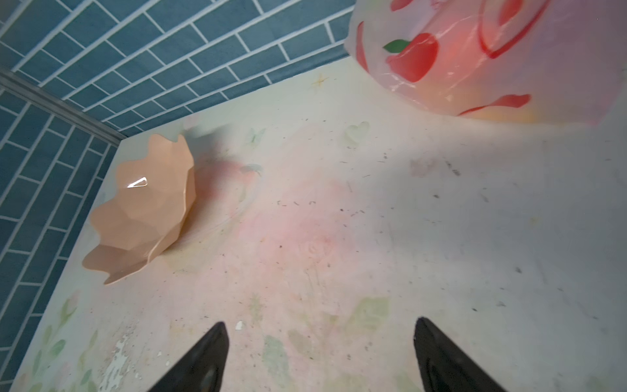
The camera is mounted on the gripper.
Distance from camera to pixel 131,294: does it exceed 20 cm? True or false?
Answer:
true
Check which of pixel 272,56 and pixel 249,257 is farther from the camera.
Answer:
pixel 272,56
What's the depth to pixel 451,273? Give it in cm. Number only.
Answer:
20.9
